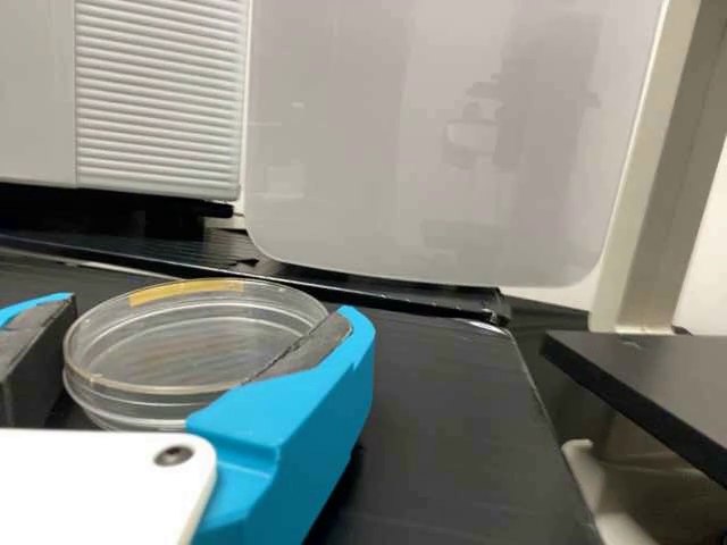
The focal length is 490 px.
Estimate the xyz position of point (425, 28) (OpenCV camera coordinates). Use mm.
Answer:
(35, -139, 286)

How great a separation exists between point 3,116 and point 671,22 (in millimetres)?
413

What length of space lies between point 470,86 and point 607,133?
0.287ft

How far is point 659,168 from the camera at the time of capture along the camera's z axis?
9.33 inches

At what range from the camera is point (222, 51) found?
0.38 meters

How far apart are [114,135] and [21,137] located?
0.200ft

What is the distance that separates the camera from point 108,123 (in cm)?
37.3

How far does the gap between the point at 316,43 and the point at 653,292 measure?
233mm

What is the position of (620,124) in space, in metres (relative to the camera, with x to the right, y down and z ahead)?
(0.154, -0.088, 0.300)

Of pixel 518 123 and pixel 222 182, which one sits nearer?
pixel 518 123

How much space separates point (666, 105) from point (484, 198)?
109mm

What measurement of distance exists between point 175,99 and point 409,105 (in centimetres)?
19.4

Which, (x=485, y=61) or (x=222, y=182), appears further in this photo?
(x=222, y=182)

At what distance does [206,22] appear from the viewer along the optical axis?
1.216ft

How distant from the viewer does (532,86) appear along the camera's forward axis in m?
0.29

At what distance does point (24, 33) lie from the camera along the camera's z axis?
0.34 meters

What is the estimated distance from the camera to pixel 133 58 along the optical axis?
363mm

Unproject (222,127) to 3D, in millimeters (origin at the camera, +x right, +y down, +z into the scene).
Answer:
(-115, -116, 401)

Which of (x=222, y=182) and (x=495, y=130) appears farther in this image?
(x=222, y=182)

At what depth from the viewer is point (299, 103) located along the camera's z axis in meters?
0.30

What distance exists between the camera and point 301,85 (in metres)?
0.30
